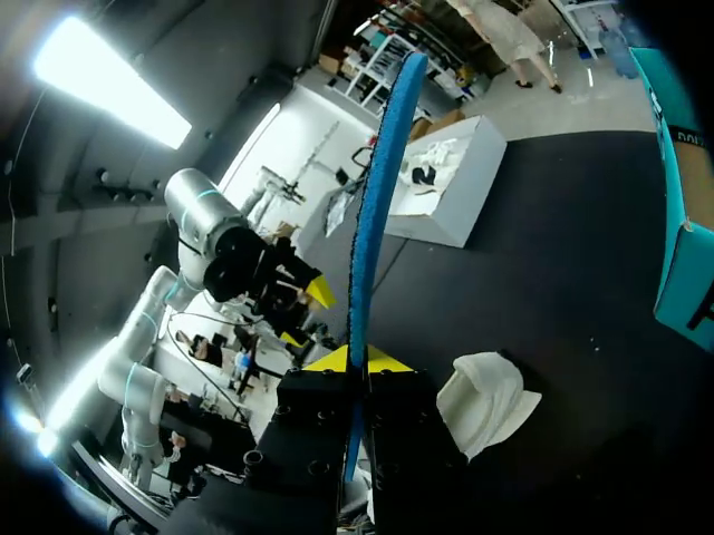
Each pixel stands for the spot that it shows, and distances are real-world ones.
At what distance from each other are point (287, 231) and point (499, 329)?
435.5 cm

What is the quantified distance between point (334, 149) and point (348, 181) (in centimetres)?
225.2

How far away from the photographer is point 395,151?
6.0 cm

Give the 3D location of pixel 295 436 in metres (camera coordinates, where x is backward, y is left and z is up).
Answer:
(-0.058, 0.020, -0.055)

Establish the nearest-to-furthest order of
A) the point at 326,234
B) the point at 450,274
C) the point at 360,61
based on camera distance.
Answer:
the point at 450,274 → the point at 326,234 → the point at 360,61

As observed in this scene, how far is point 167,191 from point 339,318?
58.4 centimetres

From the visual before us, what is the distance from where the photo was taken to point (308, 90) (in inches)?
158.63

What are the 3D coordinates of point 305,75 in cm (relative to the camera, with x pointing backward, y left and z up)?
(-391.0, 119.0, 414.4)

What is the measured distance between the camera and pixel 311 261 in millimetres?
1474

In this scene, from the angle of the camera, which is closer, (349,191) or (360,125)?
(349,191)

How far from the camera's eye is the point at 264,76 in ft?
11.889

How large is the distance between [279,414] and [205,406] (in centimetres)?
513.8

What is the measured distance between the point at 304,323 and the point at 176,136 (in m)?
2.392

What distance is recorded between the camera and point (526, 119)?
141.2 cm

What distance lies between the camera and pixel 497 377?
16.3 cm

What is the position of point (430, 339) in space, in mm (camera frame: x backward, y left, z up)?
(-379, -122, -132)

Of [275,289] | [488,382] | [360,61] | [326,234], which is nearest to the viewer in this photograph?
[488,382]

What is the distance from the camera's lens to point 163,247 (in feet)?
12.311

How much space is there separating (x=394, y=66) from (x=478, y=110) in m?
1.313

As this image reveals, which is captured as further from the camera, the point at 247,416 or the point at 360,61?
the point at 247,416

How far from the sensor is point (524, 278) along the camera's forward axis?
0.906ft

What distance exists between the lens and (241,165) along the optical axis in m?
4.112

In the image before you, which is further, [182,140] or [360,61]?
[360,61]
